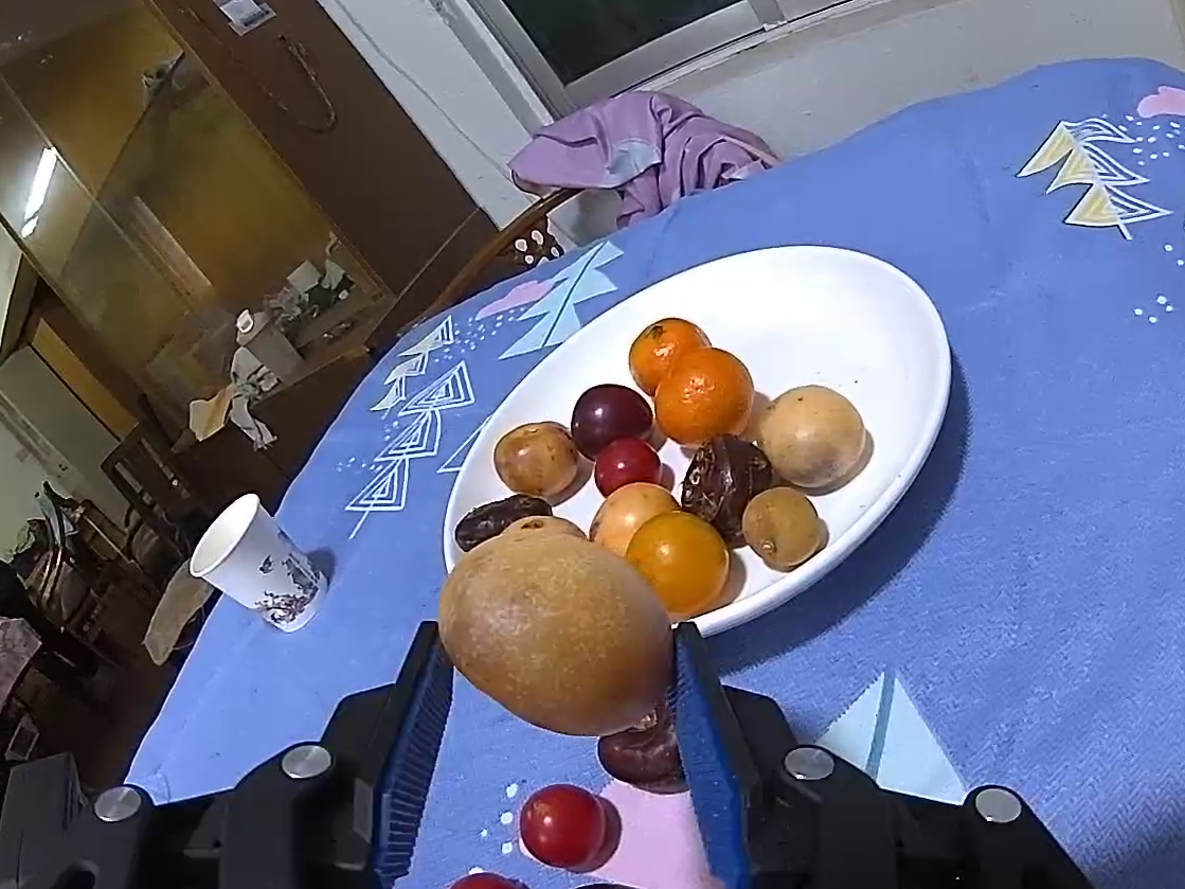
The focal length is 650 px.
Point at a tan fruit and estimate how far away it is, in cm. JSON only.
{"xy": [548, 620], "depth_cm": 10.3}
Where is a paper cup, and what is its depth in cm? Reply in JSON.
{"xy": [248, 557], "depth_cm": 39.4}
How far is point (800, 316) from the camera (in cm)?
32.5
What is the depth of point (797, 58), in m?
1.012
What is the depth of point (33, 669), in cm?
268.1
